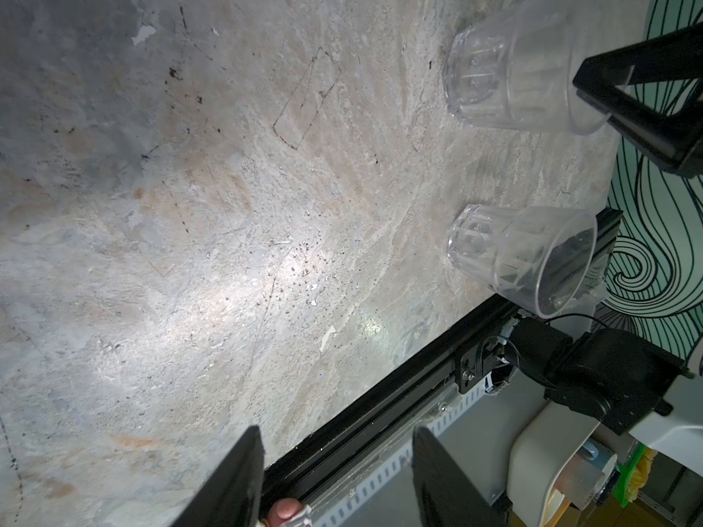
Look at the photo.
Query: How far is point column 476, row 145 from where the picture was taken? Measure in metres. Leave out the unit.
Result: 0.275
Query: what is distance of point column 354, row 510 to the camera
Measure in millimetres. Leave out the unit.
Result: 336
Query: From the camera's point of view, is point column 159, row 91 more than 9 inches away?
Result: no
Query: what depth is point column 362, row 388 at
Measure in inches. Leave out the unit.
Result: 11.3
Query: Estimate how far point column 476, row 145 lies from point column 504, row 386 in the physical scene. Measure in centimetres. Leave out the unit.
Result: 35.5
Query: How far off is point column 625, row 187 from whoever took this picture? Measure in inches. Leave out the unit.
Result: 20.1
